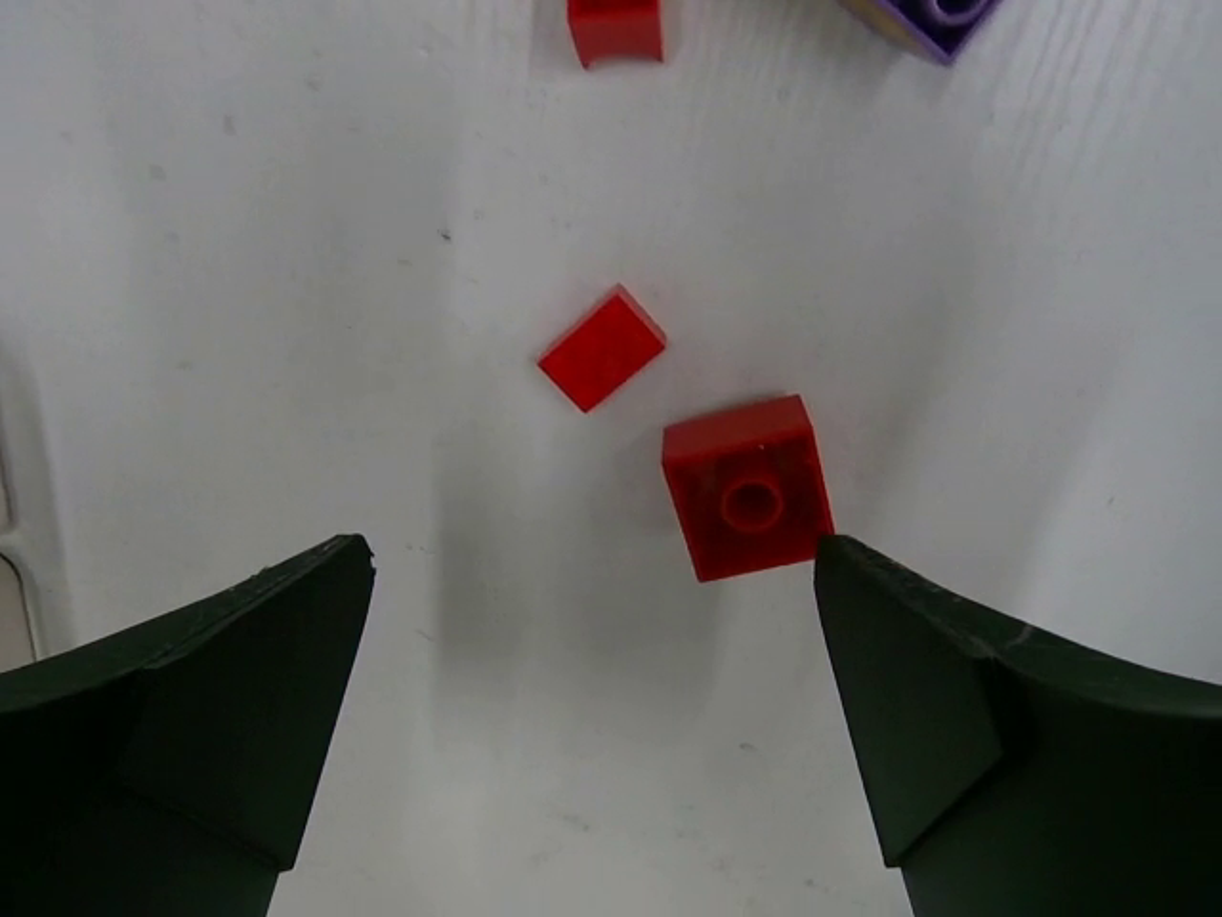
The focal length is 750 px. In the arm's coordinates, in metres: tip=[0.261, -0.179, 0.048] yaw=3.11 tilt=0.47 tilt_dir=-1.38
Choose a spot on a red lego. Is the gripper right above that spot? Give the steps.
Red lego: pixel (745, 476)
Spot straight below the gripper: (608, 473)
Gap right in the image ≈ 0.032 m
Gap up in the image ≈ 0.010 m
Image right, in the arm's axes = (cos(yaw), sin(yaw)) = (cos(3.11), sin(3.11)) = (-1.000, 0.032)
Image up, in the arm's axes = (-sin(yaw), cos(yaw)) = (-0.032, -1.000)
Move = gap right × image right + gap up × image up = 0.032 × (-1.000, 0.032) + 0.010 × (-0.032, -1.000) = (-0.032, -0.009) m
Target = tip + move = (0.261, -0.179) + (-0.032, -0.009) = (0.229, -0.188) m
Length of the move = √((-0.032)² + (-0.009)²) = 0.033 m
Lined up (within 0.02 m)? 0.033 ≥ 0.02, so no
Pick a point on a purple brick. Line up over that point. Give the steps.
Purple brick: pixel (936, 29)
Spot straight below the gripper: (608, 473)
Gap right in the image ≈ 0.057 m
Gap up in the image ≈ 0.092 m
Image right, in the arm's axes = (cos(yaw), sin(yaw)) = (cos(3.11), sin(3.11)) = (-1.000, 0.032)
Image up, in the arm's axes = (-sin(yaw), cos(yaw)) = (-0.032, -1.000)
Move = gap right × image right + gap up × image up = 0.057 × (-1.000, 0.032) + 0.092 × (-0.032, -1.000) = (-0.060, -0.090) m
Target = tip + move = (0.261, -0.179) + (-0.060, -0.090) = (0.201, -0.269) m
Length of the move = √((-0.060)² + (-0.090)²) = 0.108 m
Lined up before the move (within 0.02 m)? 0.108 ≥ 0.02, so no
